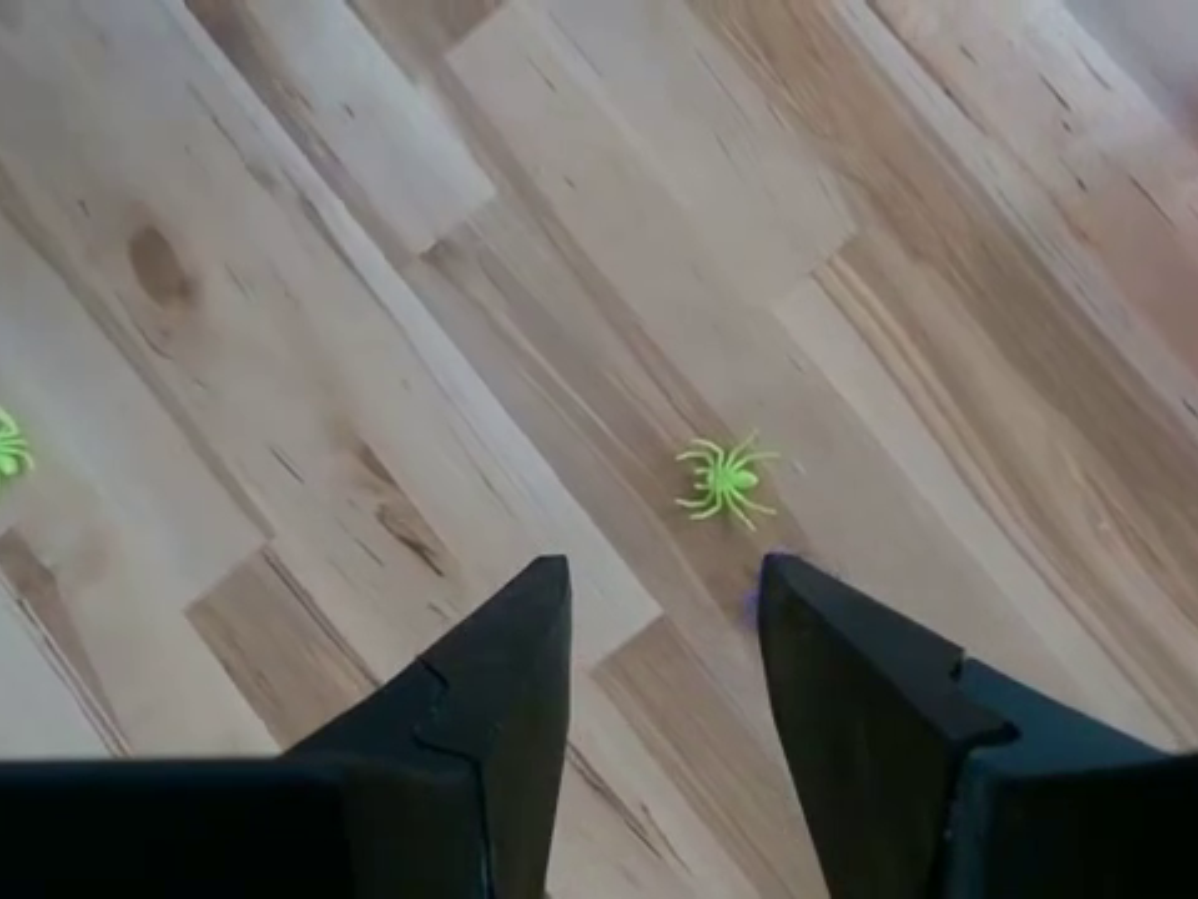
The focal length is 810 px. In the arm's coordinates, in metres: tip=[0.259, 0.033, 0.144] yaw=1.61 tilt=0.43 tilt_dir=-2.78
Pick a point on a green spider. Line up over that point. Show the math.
Green spider: pixel (727, 480)
Spot straight below the gripper: (699, 528)
Error right in the image ≈ 0.010 m
Error up in the image ≈ 0.016 m
Image right, in the arm's axes = (cos(yaw), sin(yaw)) = (cos(1.61), sin(1.61)) = (-0.039, 0.999)
Image up, in the arm's axes = (-sin(yaw), cos(yaw)) = (-0.999, -0.039)
Move = error right · image right + error up · image up = 0.010 · (-0.039, 0.999) + 0.016 · (-0.999, -0.039) = (-0.016, 0.009) m
Target = tip + move = (0.259, 0.033) + (-0.016, 0.009) = (0.243, 0.042) m
Distance to move = √((-0.016)² + 0.009²) = 0.018 m
Lined up before the move (within 0.02 m)? 0.018 < 0.02, so yes
